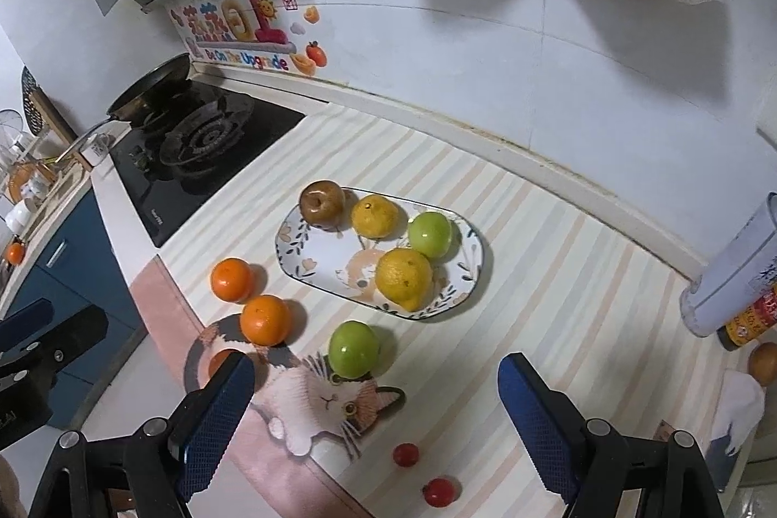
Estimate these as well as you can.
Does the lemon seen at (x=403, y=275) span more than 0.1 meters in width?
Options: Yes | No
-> No
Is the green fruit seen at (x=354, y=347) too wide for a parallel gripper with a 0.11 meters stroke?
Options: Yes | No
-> No
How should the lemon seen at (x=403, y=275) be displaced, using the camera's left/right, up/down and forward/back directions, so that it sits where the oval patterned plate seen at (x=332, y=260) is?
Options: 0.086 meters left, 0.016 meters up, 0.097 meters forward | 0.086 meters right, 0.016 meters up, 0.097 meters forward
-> 0.086 meters left, 0.016 meters up, 0.097 meters forward
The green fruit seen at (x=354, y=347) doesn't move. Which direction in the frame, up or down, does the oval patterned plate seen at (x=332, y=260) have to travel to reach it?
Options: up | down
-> down
